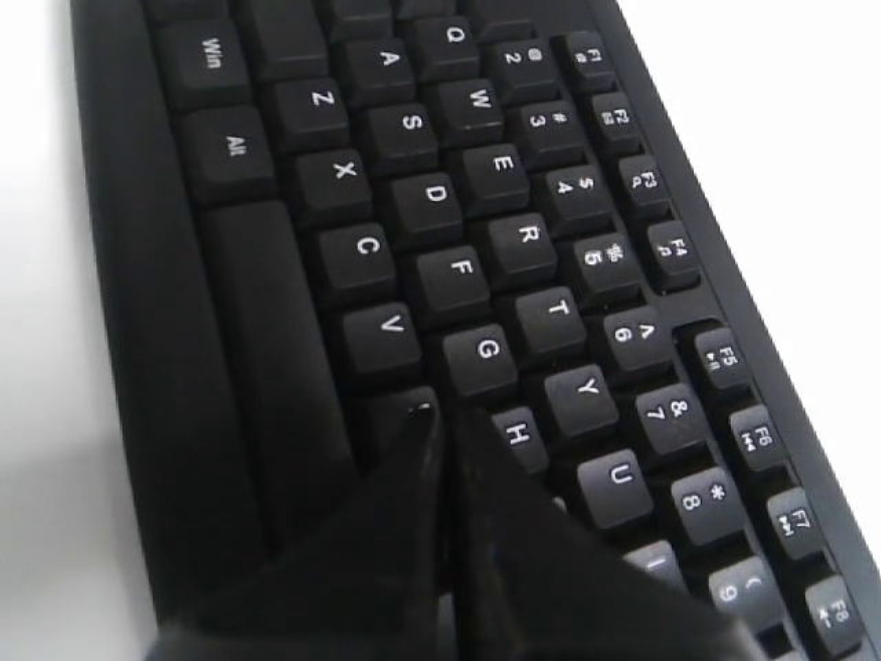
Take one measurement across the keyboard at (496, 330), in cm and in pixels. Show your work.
Physical size ≈ 15.0 cm
Edge pixels: (108, 330), (764, 330)
Apparent size = 764 − 108 = 656 px
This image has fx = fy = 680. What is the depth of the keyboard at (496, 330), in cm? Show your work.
Distance from the camera = focal length × physical size / apparent size = 680 × 15.0 / 656 = 15.5 cm
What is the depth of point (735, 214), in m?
0.211
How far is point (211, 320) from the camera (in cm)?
13.7
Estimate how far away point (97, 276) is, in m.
0.149
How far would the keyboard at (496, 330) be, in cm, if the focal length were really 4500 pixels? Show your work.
Distance from the camera = focal length × physical size / apparent size = 4500 × 15.0 / 656 = 102.9 cm
